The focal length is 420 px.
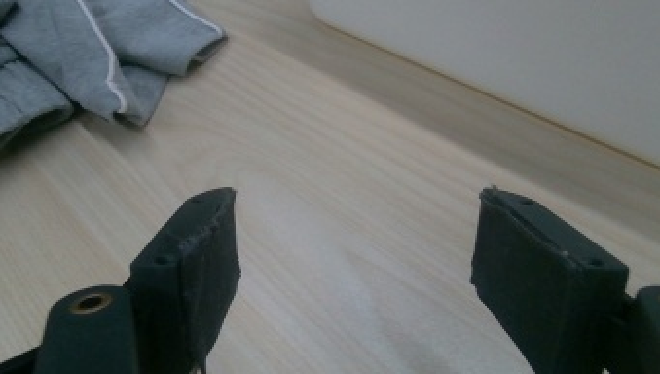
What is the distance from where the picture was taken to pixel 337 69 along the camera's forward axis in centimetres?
24.5

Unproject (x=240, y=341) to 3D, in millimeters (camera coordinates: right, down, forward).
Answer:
(-34, 58, 158)

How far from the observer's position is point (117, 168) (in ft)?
0.712

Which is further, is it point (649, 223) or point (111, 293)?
point (649, 223)

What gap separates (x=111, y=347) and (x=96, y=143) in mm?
210

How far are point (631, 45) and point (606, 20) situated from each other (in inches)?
0.51

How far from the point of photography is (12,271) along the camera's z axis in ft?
0.612

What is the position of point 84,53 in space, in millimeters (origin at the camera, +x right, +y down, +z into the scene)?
(-130, -71, 218)

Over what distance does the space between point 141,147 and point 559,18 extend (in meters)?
0.204

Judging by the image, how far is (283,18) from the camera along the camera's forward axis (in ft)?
0.927

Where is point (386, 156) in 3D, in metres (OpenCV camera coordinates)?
(0.027, -0.014, 0.203)

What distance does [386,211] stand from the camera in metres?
0.185

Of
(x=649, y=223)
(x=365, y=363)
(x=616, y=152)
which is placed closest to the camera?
(x=365, y=363)

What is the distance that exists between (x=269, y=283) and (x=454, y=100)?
0.132 m

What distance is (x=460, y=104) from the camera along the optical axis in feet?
0.716

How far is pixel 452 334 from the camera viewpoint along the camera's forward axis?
15.2 cm

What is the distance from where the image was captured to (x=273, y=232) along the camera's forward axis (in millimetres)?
184

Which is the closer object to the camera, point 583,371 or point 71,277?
point 583,371

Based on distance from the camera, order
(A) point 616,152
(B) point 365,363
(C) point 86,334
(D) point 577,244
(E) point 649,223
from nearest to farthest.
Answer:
1. (C) point 86,334
2. (D) point 577,244
3. (B) point 365,363
4. (E) point 649,223
5. (A) point 616,152

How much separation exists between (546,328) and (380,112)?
159mm

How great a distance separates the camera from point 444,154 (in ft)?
0.655

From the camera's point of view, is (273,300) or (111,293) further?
(273,300)

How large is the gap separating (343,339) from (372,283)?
0.025m
